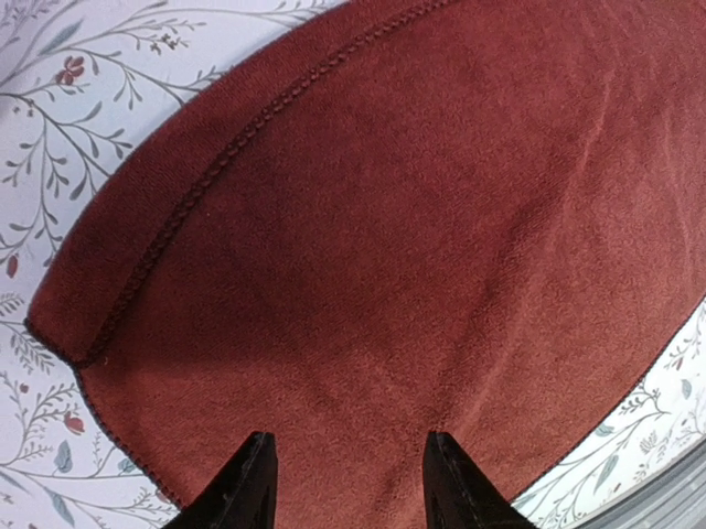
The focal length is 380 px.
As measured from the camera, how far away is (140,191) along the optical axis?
129mm

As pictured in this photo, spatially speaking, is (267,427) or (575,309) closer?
(267,427)

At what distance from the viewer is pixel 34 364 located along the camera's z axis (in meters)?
0.131

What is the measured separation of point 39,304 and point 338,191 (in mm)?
143

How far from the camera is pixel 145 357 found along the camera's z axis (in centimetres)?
13.8

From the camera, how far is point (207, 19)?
0.133 m

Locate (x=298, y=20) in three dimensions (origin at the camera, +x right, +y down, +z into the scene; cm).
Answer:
(-2.2, -10.4, 14.0)

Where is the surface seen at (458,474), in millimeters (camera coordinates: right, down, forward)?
(24, 47, 70)

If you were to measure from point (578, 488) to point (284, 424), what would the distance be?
20.4 centimetres

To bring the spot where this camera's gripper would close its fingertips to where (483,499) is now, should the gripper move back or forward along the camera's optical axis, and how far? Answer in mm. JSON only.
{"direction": "back", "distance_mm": 33}

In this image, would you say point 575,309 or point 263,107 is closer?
point 263,107

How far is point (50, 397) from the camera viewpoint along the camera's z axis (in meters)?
0.133

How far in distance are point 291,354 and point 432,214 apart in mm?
82

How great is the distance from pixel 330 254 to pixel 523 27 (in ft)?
0.504

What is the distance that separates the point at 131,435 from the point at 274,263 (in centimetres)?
10.3

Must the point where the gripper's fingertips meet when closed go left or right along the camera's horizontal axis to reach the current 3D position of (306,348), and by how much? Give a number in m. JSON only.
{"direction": "left", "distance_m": 0.018}

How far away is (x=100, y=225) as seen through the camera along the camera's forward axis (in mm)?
126

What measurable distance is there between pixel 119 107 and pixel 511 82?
0.178 metres

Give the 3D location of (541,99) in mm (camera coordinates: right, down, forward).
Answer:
(95, -79, 159)

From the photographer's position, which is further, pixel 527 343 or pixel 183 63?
pixel 527 343

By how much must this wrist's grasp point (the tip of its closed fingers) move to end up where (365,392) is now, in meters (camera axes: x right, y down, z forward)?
(0.007, 0.006, 0.061)

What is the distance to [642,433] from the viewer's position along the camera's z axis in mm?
196

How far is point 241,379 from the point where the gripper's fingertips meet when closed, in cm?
6.9

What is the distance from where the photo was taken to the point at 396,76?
0.147 m

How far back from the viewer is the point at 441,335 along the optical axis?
0.159 metres
